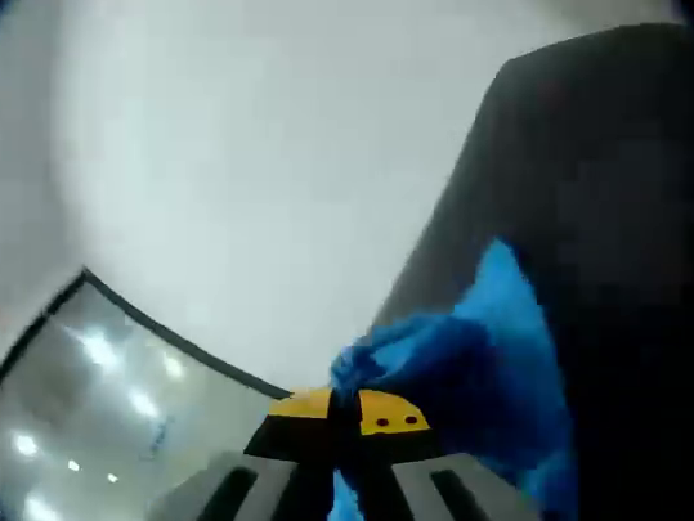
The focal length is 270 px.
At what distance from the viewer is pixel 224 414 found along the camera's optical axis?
91.9 centimetres

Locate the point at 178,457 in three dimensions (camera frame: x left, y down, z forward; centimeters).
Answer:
(65.4, 75.9, 69.2)

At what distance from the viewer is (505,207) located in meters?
0.197

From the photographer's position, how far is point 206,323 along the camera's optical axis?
0.923 m

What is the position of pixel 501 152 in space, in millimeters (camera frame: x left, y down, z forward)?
(-161, -113, 235)

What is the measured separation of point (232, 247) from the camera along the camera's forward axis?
0.674 meters

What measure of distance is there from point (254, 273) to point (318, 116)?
442 millimetres

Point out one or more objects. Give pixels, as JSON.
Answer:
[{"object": "dark table", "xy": [636, 212]}, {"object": "blue cloth", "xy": [479, 353]}]

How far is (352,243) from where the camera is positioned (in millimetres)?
593

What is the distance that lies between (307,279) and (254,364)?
1.886ft

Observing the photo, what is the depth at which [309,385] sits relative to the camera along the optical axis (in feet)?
3.291

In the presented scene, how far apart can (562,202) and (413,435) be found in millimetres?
147

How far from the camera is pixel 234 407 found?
965 millimetres

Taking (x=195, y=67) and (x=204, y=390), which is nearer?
(x=195, y=67)

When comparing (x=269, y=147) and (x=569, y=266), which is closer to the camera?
(x=569, y=266)

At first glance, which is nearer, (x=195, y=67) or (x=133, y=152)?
(x=195, y=67)

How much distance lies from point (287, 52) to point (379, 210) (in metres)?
0.363

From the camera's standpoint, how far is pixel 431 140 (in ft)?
1.427
